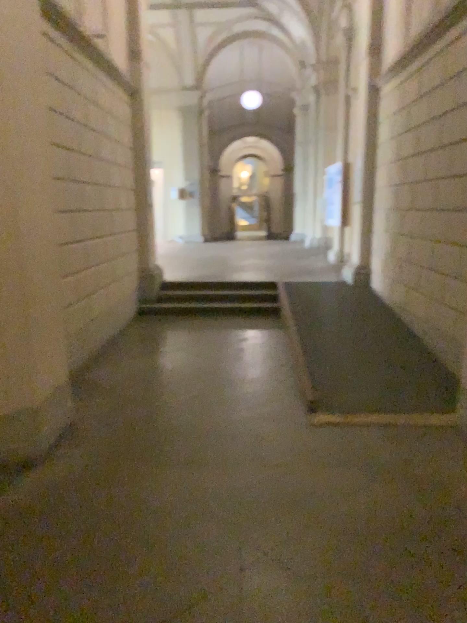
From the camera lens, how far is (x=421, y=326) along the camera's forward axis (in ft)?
16.1

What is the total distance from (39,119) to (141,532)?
8.64 feet

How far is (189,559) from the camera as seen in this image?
2.21 metres

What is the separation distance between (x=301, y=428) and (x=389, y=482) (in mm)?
816

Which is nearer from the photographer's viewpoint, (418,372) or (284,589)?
(284,589)

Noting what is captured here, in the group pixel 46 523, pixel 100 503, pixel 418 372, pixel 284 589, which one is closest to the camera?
pixel 284 589

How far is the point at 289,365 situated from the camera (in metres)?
4.86

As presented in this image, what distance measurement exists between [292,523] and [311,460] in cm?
66

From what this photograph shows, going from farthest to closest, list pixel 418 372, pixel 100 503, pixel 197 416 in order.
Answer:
pixel 418 372 → pixel 197 416 → pixel 100 503

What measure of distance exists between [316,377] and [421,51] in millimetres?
3258

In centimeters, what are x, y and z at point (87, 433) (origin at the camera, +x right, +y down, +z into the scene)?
(-99, 88, 347)

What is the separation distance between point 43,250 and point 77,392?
1.45 metres

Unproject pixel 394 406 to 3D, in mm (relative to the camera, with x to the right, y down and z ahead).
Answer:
(1212, 763, 3818)

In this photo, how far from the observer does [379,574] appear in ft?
6.92

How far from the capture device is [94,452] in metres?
3.19

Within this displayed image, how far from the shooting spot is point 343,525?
244cm

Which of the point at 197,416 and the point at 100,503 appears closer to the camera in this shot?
the point at 100,503

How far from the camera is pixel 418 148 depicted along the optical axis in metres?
4.89

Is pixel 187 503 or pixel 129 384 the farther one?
pixel 129 384

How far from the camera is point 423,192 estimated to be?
474 cm

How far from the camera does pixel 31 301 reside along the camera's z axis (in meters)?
3.08

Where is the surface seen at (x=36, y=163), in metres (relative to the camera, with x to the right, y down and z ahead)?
(-1.26, -0.91, 3.28)

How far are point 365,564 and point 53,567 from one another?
4.34 ft
